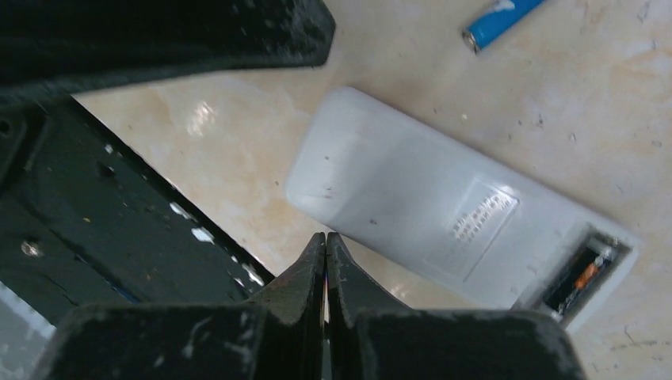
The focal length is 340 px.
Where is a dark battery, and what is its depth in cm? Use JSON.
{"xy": [593, 257], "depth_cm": 12.9}
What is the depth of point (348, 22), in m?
0.137
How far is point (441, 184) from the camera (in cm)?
13.5
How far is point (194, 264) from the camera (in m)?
0.175
